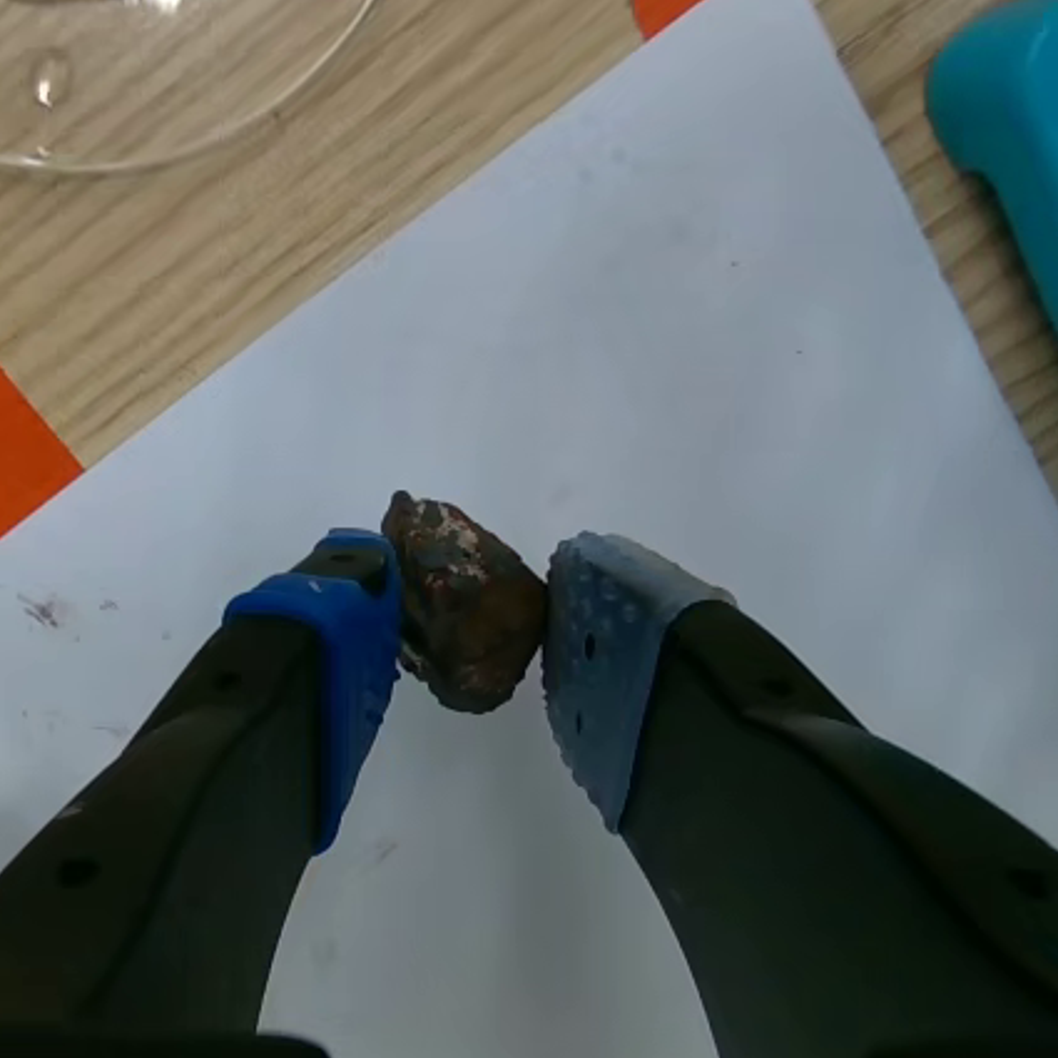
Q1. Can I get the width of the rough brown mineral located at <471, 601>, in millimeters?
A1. 21 mm.

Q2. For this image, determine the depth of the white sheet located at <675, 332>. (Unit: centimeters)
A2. 14.2 cm.

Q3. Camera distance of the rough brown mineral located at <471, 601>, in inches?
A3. 5.6 in.

